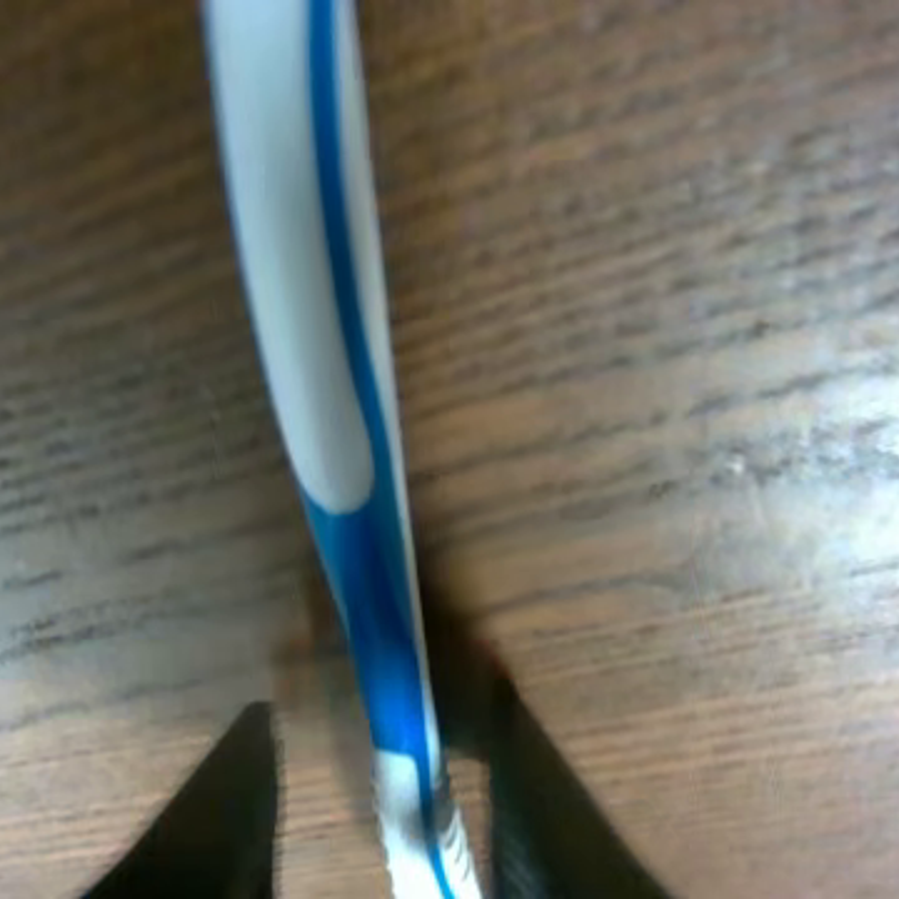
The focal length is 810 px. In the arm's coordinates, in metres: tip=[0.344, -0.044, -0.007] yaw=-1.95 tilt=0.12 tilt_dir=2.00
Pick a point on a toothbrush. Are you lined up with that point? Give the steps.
Toothbrush: at (283, 41)
Where the gripper would land: (360, 744)
Gap right in the picture ≈ -0.006 m
Gap up in the picture ≈ 0.074 m
Picture right, in the arm's axes = (cos(yaw), sin(yaw)) = (cos(-1.95), sin(-1.95)) = (-0.370, -0.929)
Picture up, in the arm's axes = (-sin(yaw), cos(yaw)) = (0.929, -0.370)
Move = gap right * picture right + gap up * picture up = -0.006 * (-0.370, -0.929) + 0.074 * (0.929, -0.370) = (0.071, -0.022) m
New position = tip + move = (0.344, -0.044) + (0.071, -0.022) = (0.415, -0.066) m
Length of the move = sqrt(0.071^2 + (-0.022)^2) = 0.074 m
Lined up (within 0.02 m)? 0.074 >= 0.02, so no
